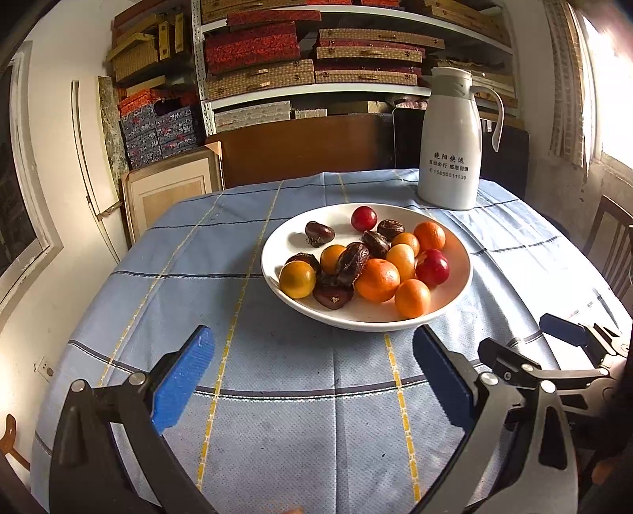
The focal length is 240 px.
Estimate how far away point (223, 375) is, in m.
0.20
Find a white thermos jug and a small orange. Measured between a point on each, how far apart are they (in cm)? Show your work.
White thermos jug: pixel (451, 129), depth: about 35.9 cm
Small orange: pixel (376, 284), depth: about 22.3 cm
Difference in the image plane: about 33.9 cm
Depth difference = 35.9 - 22.3 = 13.6 cm
Distance = sqrt(difference in the image plane^2 + depth difference^2) = sqrt(33.9^2 + 13.6^2) = 36.5 cm
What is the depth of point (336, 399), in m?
0.17
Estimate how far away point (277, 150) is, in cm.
110.8
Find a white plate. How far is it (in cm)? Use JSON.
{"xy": [361, 314], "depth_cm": 23.1}
